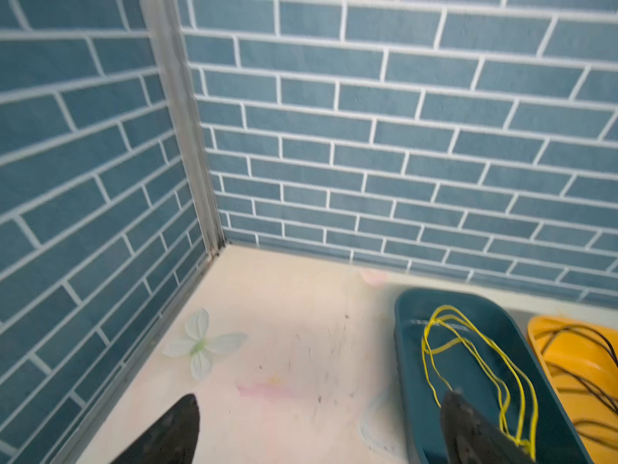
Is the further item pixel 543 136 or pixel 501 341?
pixel 543 136

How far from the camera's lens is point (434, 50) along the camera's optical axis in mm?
360

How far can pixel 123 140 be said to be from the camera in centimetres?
36.9

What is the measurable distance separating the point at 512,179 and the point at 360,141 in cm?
25.2

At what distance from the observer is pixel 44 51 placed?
0.906 feet

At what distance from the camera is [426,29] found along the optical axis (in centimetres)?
35.1

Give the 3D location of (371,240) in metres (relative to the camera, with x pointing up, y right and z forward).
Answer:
(-0.020, 0.131, 0.538)

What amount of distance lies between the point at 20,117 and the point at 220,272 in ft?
1.030

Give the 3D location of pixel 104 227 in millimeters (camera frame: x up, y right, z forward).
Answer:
(4, -267, 351)

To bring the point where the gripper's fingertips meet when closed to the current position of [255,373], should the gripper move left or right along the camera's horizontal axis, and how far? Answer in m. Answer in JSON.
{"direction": "left", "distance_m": 0.076}

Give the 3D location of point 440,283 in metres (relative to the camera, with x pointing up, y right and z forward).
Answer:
(-0.097, 0.261, 0.499)

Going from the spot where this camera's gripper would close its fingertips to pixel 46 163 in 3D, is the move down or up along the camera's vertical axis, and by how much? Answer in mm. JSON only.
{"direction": "up", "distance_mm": 124}

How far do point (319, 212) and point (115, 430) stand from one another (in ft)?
1.393

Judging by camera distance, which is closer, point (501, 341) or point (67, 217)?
point (67, 217)

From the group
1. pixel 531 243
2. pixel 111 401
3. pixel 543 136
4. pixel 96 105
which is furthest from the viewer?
pixel 531 243

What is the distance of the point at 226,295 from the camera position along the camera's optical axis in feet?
1.503

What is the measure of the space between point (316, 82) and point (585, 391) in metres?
0.567

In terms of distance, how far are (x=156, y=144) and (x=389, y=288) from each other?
0.456 metres

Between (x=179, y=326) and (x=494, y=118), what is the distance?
0.557m

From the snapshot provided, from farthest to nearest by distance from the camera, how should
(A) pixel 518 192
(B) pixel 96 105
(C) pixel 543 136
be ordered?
1. (A) pixel 518 192
2. (C) pixel 543 136
3. (B) pixel 96 105

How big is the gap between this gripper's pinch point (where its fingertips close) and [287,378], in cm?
28.9

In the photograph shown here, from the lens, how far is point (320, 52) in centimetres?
39.2

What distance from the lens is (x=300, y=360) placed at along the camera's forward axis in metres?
0.365

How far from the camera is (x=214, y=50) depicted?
422 millimetres

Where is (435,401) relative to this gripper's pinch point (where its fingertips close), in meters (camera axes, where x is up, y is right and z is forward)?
(-0.148, 0.163, 0.228)

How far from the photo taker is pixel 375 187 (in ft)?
1.561

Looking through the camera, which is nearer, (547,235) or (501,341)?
(501,341)
